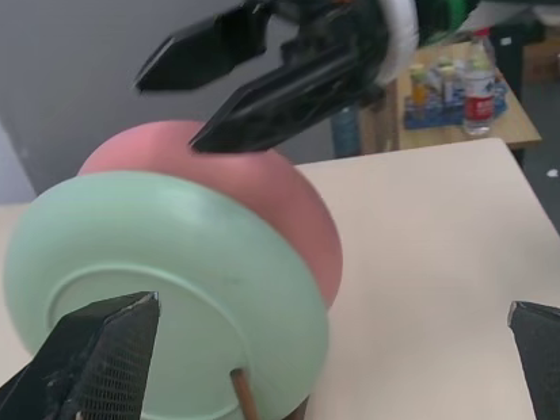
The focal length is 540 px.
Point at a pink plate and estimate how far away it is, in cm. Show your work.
Position in the image: (293, 209)
Endpoints: (121, 132), (342, 249)
Span in the image = sqrt((342 - 121)^2 + (249 - 132)^2) = 250 px
True span ≈ 14.0 cm
Distance = focal length * true span / span in the image = 540 * 14.0 / 250 = 30.2 cm
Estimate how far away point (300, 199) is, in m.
0.286
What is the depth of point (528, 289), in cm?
43.1
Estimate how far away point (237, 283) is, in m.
0.239
